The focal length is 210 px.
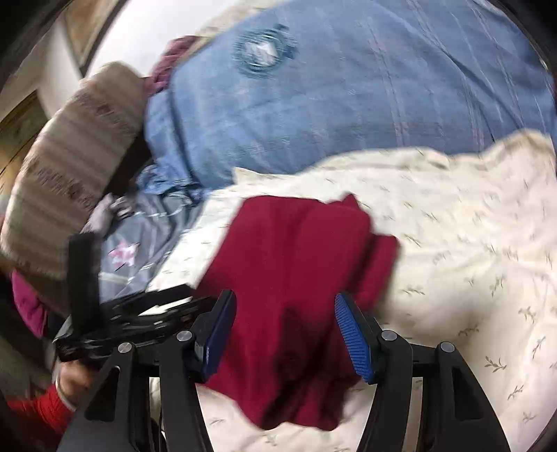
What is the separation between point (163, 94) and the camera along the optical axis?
48.8 cm

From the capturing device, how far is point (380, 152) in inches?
13.50

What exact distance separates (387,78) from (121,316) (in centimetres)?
50.3

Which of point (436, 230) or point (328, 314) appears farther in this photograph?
point (436, 230)

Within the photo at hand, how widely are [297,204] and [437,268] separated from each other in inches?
6.75

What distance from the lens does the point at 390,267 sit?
183 millimetres

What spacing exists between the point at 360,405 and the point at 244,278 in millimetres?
160

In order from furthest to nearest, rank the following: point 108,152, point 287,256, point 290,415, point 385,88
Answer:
point 108,152, point 385,88, point 287,256, point 290,415

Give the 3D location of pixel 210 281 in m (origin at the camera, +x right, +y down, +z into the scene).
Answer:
(-0.082, 0.049, 0.231)

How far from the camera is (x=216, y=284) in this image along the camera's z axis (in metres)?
0.22

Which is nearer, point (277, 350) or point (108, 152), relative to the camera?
point (277, 350)

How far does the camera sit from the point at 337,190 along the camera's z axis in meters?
0.35

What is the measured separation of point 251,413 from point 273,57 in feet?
1.81

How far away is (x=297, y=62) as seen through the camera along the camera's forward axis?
0.32m

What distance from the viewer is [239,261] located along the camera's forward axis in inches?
8.93

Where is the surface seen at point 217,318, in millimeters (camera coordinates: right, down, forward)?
(-29, 35, 87)

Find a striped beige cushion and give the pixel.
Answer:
[66,156]

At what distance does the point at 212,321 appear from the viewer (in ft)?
0.28
